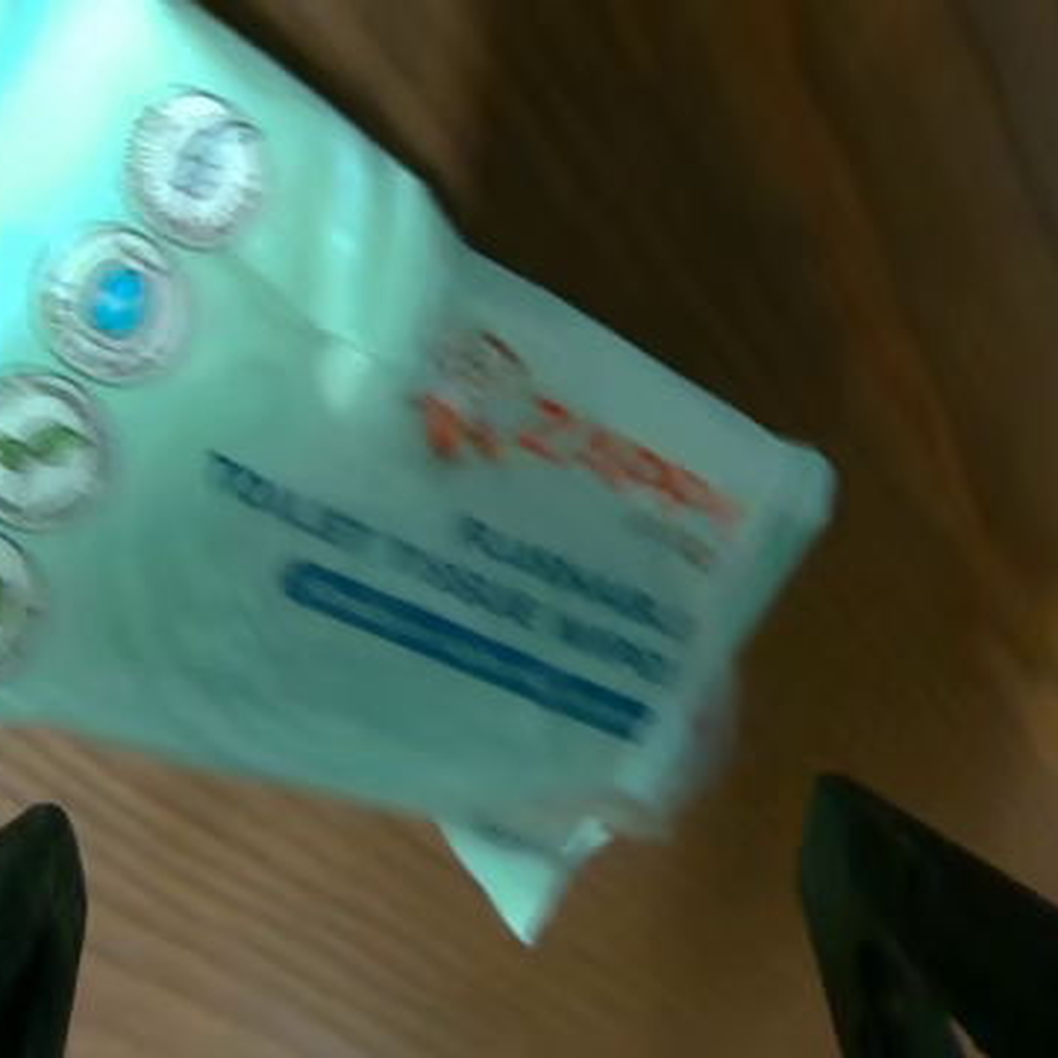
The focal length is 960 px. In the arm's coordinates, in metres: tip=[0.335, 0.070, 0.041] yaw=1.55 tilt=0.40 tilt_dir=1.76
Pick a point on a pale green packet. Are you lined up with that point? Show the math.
Pale green packet: at (180, 474)
Spot straight below the gripper: (370, 799)
Error right in the picture ≈ -0.017 m
Error up in the picture ≈ 0.039 m
Picture right, in the arm's axes = (cos(yaw), sin(yaw)) = (cos(1.55), sin(1.55)) = (0.021, 1.000)
Picture up, in the arm's axes = (-sin(yaw), cos(yaw)) = (-1.000, 0.021)
Move = error right × picture right + error up × picture up = -0.017 × (0.021, 1.000) + 0.039 × (-1.000, 0.021) = (-0.039, -0.016) m
Target = tip + move = (0.335, 0.070) + (-0.039, -0.016) = (0.296, 0.054) m
Distance to move = √((-0.039)² + (-0.016)²) = 0.042 m
Lined up (within 0.02 m)? 0.042 ≥ 0.02, so no
